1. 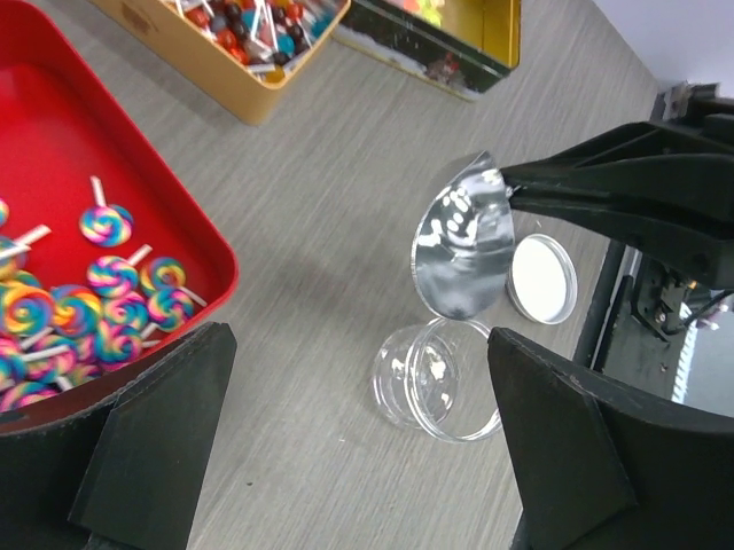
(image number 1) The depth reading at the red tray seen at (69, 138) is 26 centimeters.
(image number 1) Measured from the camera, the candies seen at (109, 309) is 25 centimeters away.
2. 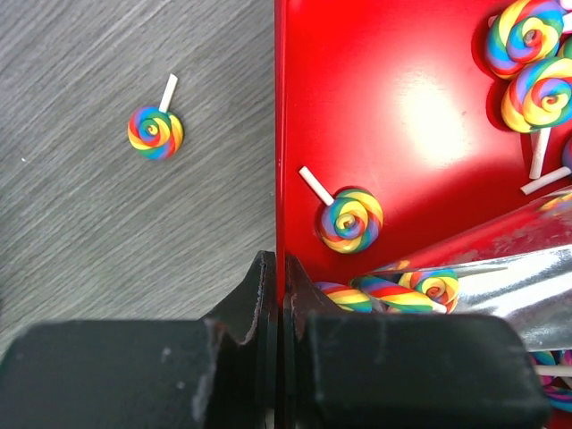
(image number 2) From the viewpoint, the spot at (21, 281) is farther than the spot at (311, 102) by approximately 6 centimeters.
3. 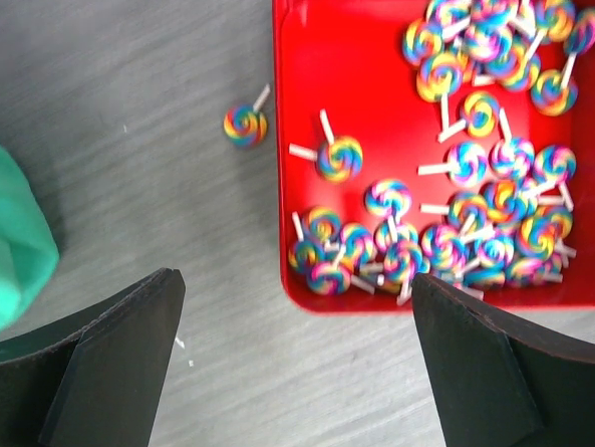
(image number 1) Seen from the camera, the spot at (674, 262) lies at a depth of 19 centimeters.
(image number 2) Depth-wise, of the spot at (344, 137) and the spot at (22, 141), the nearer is the spot at (344, 137).
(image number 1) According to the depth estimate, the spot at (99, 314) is 23 centimeters from the camera.
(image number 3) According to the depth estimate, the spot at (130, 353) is 10 centimeters from the camera.
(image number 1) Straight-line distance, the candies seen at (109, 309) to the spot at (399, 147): 25 centimeters.
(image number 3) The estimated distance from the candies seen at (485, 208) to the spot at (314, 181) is 11 centimeters.
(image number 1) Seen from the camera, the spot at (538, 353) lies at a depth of 11 centimeters.
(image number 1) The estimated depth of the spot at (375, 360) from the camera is 33 centimeters.
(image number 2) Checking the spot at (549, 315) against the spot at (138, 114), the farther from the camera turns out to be the spot at (138, 114).
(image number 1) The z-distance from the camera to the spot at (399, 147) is 38 centimeters.
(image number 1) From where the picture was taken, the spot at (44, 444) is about 6 centimeters away.
